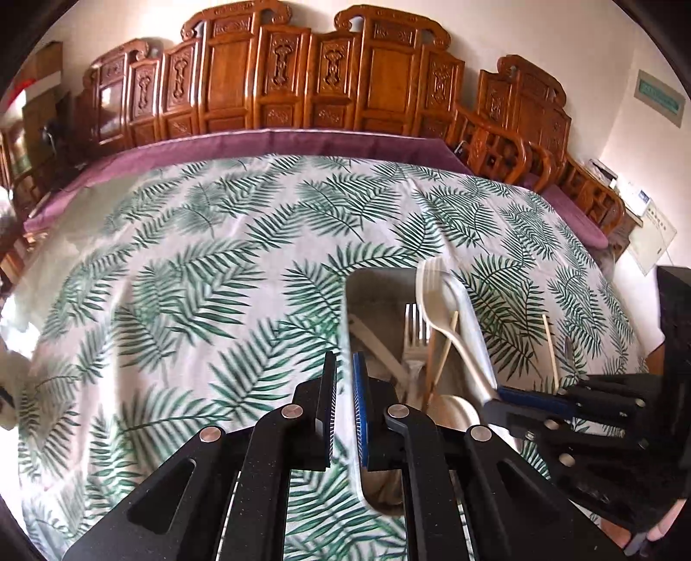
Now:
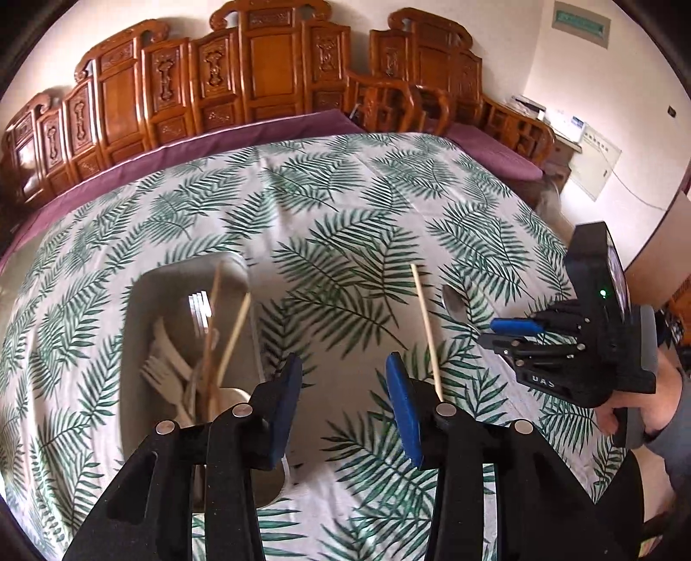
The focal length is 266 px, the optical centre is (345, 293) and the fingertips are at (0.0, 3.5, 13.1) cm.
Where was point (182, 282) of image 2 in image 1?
[393, 288]
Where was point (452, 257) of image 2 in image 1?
[564, 314]
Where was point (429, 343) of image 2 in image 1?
[554, 378]
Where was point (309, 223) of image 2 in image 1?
[470, 259]
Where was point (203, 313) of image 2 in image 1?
[421, 323]
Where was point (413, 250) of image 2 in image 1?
[541, 302]
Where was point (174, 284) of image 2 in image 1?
[384, 287]
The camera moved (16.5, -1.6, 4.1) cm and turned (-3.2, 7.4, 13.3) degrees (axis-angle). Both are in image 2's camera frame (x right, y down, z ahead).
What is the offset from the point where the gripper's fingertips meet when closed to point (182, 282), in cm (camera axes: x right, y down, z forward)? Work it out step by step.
Match in image 1: (393, 288)
Lens distortion: too large to triangulate
Depth by eye ≈ 22.7 cm
Right of the camera ≈ -16.0 cm
Down from the camera ≈ -1.1 cm
Offset = (right, down, depth) - fingertips = (-16.0, -1.1, 22.7) - (0.0, 3.5, 13.1) = (-16.0, -4.6, 9.6) cm
Would the fingertips close on that exact spot? no
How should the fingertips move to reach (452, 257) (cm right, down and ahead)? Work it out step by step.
Match in image 1: (564, 314)
Lens distortion: too large to triangulate
Depth by eye ≈ 31.9 cm
Right of the camera ≈ 13.8 cm
Down from the camera ≈ -4.7 cm
Offset = (right, down, depth) - fingertips = (13.8, -4.7, 31.9) - (0.0, 3.5, 13.1) = (13.8, -8.2, 18.8) cm
Would the fingertips close on that exact spot? no
